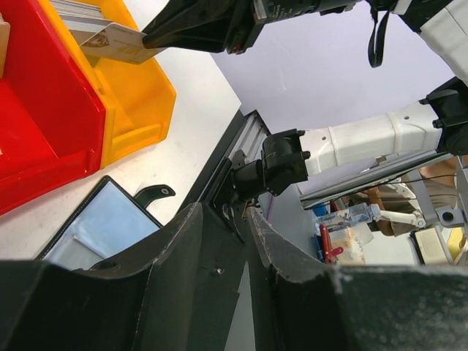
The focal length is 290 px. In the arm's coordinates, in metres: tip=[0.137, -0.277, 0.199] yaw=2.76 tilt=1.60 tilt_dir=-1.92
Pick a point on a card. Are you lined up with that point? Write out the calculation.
Card: pixel (119, 43)
Going straight down, the gripper lands at: (47, 287)
Gap right in the image ≈ -0.069 m (as if seen from straight overhead; perspective puts the point's pixel right of the landing spot)
Gap up in the image ≈ 0.182 m
Image right, in the arm's axes = (cos(yaw), sin(yaw)) = (cos(2.76), sin(2.76)) = (-0.928, 0.372)
Image up, in the arm's axes = (-sin(yaw), cos(yaw)) = (-0.372, -0.928)
Move = gap right × image right + gap up × image up = -0.069 × (-0.928, 0.372) + 0.182 × (-0.372, -0.928) = (-0.004, -0.195) m
Target = tip + move = (0.137, -0.277) + (-0.004, -0.195) = (0.133, -0.472) m
Distance to move = √((-0.004)² + (-0.195)²) = 0.195 m
Lined up (within 0.02 m)? 0.195 ≥ 0.02, so no
